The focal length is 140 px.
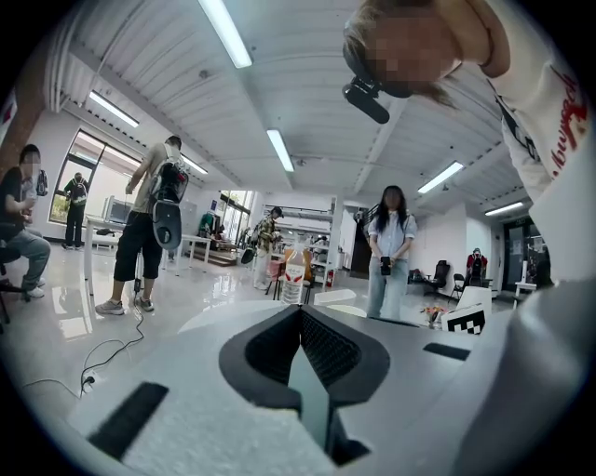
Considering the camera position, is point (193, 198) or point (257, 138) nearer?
point (257, 138)

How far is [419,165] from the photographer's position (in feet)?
7.17

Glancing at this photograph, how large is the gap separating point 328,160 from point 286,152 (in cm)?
86.1

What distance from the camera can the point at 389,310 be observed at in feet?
3.28

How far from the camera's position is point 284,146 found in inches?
83.88

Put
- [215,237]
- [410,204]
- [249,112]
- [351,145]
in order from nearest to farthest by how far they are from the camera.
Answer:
[249,112], [351,145], [410,204], [215,237]

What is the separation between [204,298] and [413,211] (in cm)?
570.9

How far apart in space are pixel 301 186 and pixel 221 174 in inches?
102.98

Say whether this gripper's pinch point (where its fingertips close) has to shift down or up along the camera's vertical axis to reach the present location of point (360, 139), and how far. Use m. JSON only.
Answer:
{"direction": "up", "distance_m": 1.793}

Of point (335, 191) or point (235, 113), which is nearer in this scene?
point (235, 113)

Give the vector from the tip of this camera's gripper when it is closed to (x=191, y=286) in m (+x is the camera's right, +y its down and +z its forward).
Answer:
(-1.800, 0.767, 1.854)

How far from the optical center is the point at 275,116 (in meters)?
1.84

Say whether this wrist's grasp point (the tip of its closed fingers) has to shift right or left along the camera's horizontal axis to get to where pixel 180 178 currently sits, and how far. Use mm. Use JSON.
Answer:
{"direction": "left", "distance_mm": 1103}

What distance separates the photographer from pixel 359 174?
3.15 m

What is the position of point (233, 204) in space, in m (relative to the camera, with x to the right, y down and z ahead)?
(-2.591, -1.336, 5.261)

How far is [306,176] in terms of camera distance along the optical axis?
3.71 m

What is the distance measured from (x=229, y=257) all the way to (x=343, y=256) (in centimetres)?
436.1

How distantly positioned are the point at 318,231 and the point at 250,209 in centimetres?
334.1

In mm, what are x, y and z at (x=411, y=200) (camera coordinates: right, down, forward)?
(3576, -1203, 3667)

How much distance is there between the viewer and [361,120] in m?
1.65

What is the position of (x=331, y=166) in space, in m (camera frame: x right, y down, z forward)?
(0.786, -1.706, 3.091)

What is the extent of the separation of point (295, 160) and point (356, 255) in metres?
4.12

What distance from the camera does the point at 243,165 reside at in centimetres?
347.8

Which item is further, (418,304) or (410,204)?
(410,204)

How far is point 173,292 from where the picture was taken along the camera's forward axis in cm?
159.1

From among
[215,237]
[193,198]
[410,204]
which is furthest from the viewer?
[215,237]

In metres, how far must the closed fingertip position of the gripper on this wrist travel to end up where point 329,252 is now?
3.73
